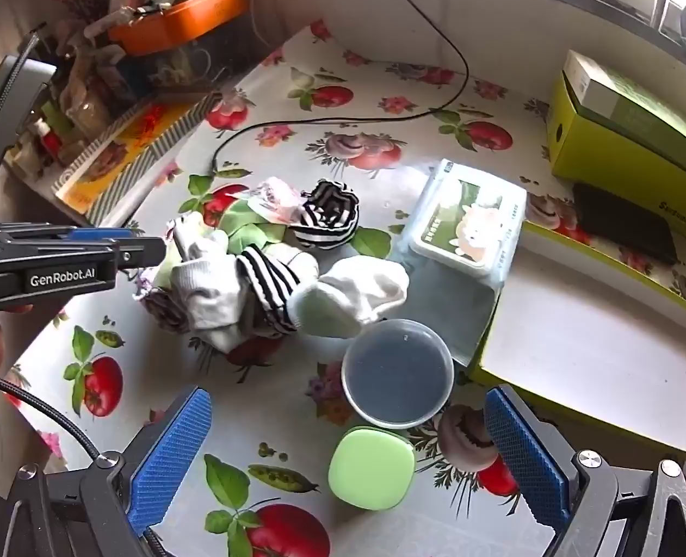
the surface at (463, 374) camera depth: 24.8 cm.
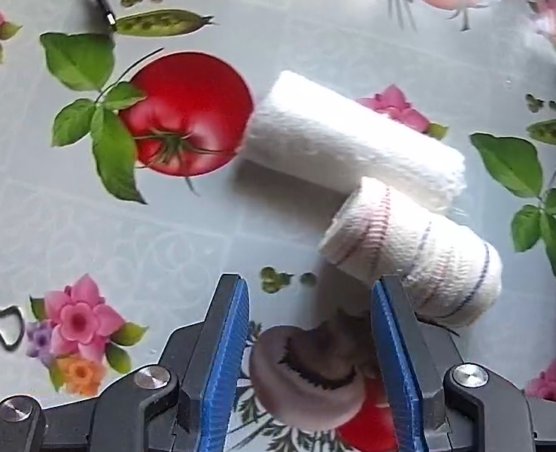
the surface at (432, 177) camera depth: 20.2 cm.
